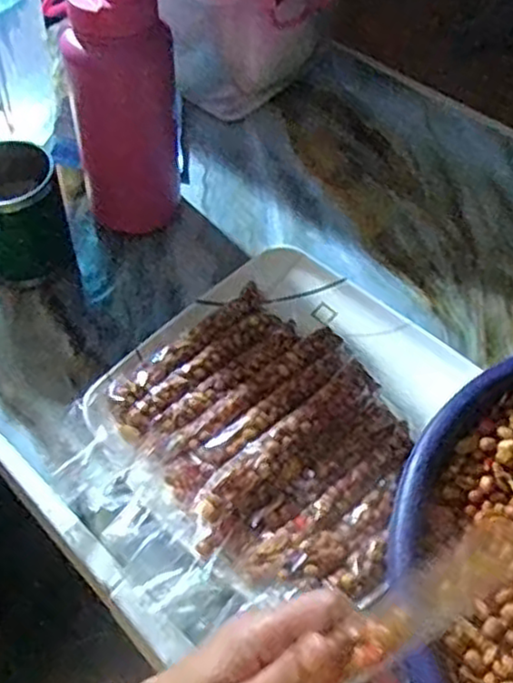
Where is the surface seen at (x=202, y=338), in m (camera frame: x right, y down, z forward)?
(-0.045, -0.003, 0.591)

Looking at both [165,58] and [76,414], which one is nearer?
[76,414]

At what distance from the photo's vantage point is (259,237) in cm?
69.6

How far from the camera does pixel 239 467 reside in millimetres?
508

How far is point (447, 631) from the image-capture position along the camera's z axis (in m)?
0.398

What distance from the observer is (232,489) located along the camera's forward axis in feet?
1.642

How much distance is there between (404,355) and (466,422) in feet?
0.442

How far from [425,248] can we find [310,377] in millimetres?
198

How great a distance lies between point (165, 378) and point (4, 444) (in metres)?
0.134

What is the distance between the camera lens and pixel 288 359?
0.583 meters

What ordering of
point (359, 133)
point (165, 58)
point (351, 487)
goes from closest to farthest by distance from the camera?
1. point (351, 487)
2. point (165, 58)
3. point (359, 133)

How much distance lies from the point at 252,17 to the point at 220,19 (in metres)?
0.035

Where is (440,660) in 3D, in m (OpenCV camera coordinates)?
(0.095, 0.164, 0.389)

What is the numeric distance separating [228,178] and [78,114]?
186 millimetres

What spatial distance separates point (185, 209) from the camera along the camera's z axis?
2.293 ft

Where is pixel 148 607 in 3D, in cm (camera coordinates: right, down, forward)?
(-6.9, 16.9, 46.8)

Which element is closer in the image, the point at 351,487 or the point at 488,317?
the point at 351,487

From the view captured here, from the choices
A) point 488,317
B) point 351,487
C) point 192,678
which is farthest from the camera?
point 488,317

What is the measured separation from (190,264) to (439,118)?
32.4cm

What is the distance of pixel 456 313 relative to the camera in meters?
0.641

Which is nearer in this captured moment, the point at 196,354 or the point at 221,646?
the point at 221,646

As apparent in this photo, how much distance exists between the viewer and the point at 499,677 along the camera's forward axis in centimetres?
38.4

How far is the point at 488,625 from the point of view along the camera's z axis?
403mm
